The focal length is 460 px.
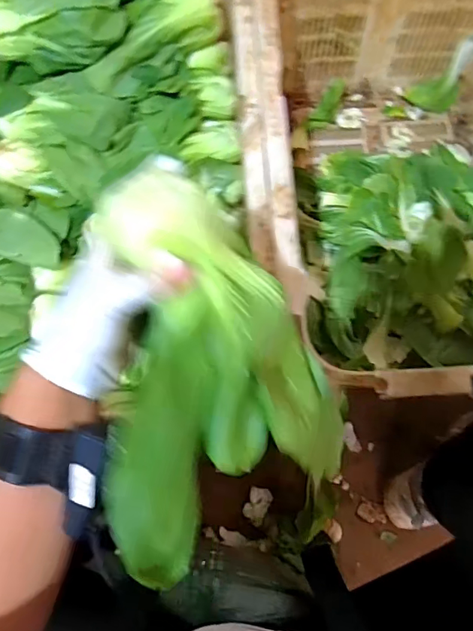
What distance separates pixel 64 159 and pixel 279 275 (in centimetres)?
34.6

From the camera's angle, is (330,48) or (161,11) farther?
(330,48)

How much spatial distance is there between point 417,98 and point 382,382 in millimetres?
671

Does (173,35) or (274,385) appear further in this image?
(173,35)

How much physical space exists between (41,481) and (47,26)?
0.546 m

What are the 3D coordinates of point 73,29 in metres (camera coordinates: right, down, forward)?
(-0.196, -0.344, 0.559)

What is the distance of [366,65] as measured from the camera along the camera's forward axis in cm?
86.0

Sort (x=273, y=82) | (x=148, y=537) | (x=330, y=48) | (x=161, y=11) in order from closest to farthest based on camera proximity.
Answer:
(x=148, y=537)
(x=273, y=82)
(x=161, y=11)
(x=330, y=48)

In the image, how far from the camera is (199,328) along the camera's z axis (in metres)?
0.270

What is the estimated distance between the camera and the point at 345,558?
69.2cm

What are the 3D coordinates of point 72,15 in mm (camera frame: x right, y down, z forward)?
(-193, -353, 547)

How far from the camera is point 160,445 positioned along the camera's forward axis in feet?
0.804

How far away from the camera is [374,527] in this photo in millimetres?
701

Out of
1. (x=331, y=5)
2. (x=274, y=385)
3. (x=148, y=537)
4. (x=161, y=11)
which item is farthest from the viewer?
(x=331, y=5)

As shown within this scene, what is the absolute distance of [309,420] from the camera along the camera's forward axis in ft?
1.001

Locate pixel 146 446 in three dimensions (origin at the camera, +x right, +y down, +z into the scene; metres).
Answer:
(-0.046, 0.068, 0.240)

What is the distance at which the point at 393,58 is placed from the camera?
847 mm

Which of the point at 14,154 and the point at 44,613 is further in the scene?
the point at 14,154

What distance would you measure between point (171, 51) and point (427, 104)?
0.507 meters

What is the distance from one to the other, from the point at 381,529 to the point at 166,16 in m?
0.762

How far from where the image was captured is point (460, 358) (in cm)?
70.9

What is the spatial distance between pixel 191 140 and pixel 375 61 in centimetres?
48.4

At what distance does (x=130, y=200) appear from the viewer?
0.916ft
